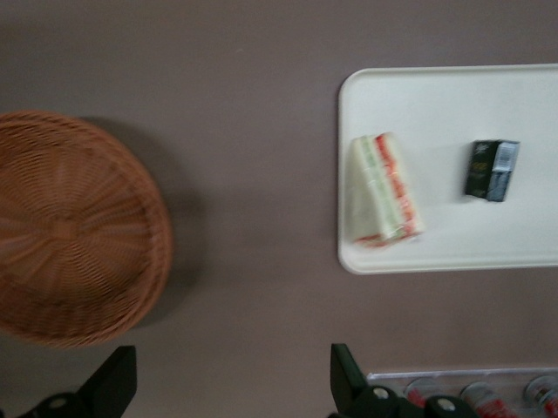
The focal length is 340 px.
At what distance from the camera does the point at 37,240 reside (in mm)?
444

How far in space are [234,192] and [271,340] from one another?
0.219 meters

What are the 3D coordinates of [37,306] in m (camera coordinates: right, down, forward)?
(-0.326, 0.125, 0.449)

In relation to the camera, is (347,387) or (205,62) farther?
(205,62)

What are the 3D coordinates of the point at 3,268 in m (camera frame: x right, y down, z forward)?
(-0.368, 0.073, 0.446)

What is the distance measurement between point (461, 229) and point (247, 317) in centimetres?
32.2

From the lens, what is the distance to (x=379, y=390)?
0.337 feet

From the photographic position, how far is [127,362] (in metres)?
0.134

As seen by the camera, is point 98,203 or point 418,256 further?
point 418,256

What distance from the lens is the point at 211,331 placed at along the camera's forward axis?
0.483m

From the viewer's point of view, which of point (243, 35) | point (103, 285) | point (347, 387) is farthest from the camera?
point (103, 285)

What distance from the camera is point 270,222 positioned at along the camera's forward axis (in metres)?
0.457

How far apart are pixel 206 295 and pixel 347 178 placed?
0.253m

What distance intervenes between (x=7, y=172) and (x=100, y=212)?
0.120m

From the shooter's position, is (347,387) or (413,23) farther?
(413,23)

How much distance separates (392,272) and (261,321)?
198 mm

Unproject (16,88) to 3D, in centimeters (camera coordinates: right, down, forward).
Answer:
(-33.1, -15.6, 42.0)

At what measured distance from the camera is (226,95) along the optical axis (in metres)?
0.427

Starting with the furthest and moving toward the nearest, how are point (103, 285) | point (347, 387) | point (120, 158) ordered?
point (103, 285) > point (120, 158) > point (347, 387)

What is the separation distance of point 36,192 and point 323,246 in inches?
14.98

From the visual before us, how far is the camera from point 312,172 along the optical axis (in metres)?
0.446

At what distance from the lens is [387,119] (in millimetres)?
434

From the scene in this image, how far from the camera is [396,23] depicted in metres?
0.415
